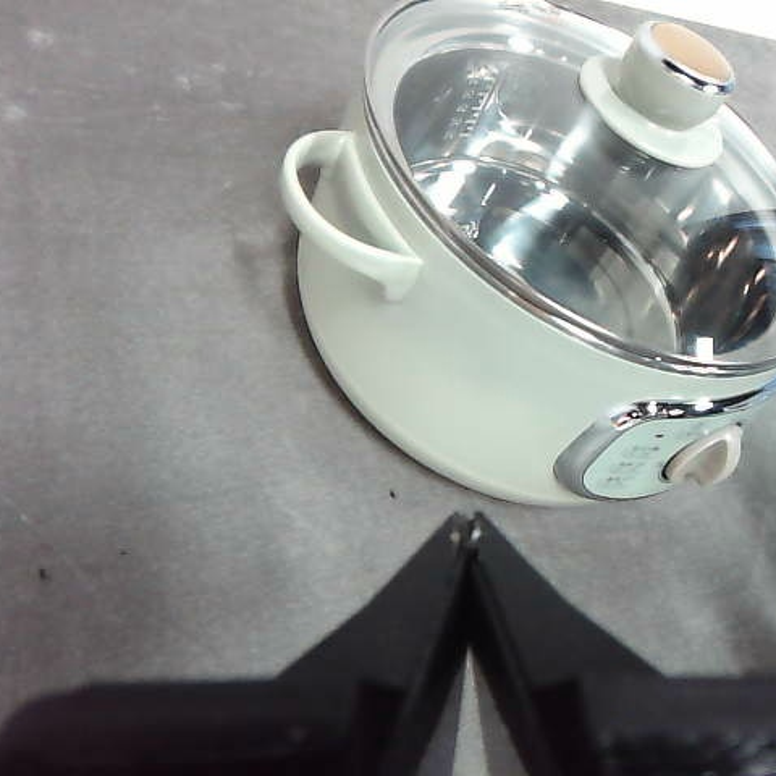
<question>Seen from the wrist camera, if a straight sideways move brings the gripper against the green knob near (674,73), which side of the green knob near (674,73), left or right, gets touched?</question>
<answer>left</answer>
<question>Scanning this image right to left, as in Arabic, would you reach the green knob near (674,73) after or before the centre?</question>
<answer>before</answer>
